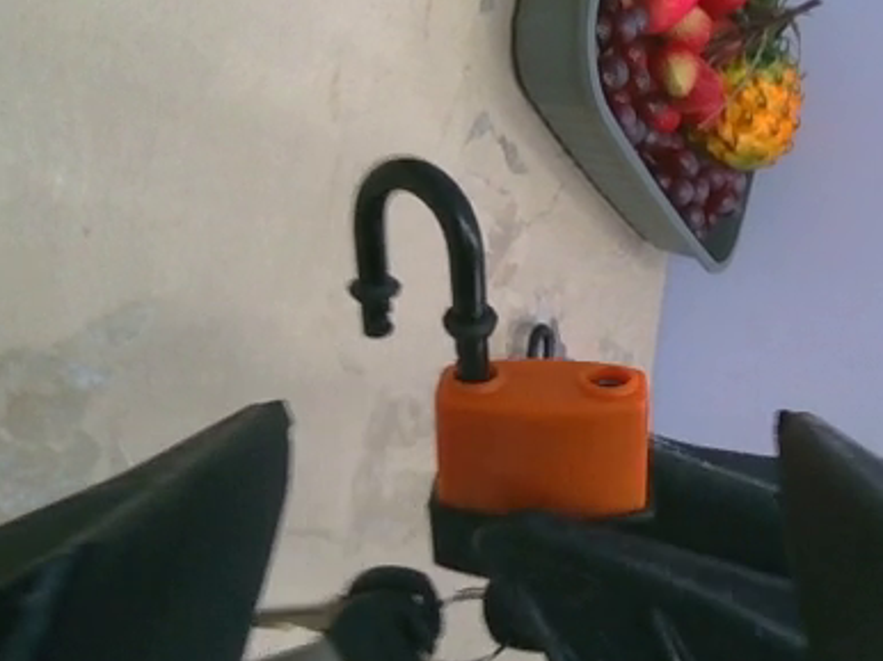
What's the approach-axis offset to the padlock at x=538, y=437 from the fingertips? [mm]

10

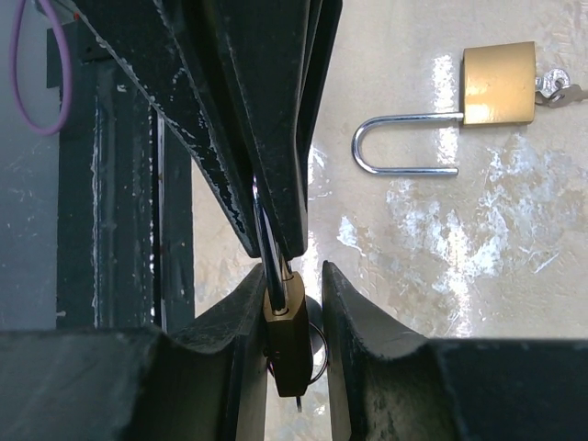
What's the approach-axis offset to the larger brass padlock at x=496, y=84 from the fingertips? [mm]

152

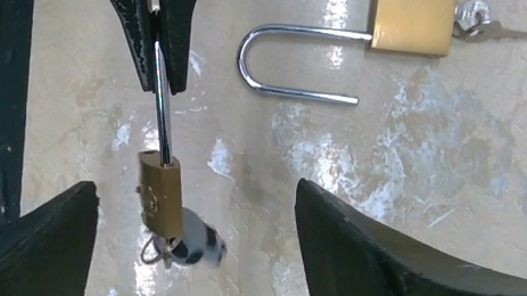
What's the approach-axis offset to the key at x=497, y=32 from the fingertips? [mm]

138

